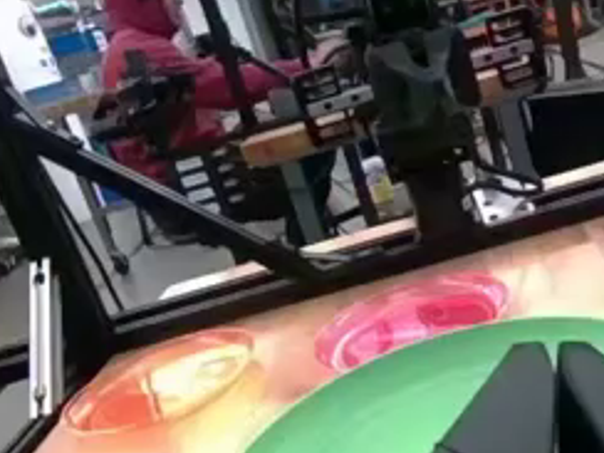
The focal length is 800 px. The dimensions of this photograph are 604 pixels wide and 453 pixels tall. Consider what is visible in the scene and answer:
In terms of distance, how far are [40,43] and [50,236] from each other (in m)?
4.007

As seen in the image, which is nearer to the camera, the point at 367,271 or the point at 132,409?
the point at 132,409

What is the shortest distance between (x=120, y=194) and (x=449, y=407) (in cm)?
45.1

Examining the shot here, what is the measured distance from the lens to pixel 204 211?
0.790 m

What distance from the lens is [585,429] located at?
3.07 inches

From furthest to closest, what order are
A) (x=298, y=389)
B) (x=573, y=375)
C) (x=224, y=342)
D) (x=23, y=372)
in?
1. (x=23, y=372)
2. (x=224, y=342)
3. (x=298, y=389)
4. (x=573, y=375)

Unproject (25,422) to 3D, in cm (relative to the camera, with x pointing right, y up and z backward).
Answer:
(-22.0, -16.1, -70.9)

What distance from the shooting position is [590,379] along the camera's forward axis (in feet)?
0.279

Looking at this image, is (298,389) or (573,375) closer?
(573,375)

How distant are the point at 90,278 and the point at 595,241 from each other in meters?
0.477

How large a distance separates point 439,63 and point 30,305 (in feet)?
1.497

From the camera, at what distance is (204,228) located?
2.586 feet

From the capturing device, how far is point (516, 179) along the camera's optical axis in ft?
2.433

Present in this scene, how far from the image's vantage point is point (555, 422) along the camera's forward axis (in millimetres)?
78

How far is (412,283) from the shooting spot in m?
0.720

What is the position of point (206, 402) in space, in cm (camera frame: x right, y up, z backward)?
(-6.9, -13.2, -62.6)

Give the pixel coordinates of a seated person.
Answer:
[164,45]

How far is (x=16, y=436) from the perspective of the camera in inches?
27.09
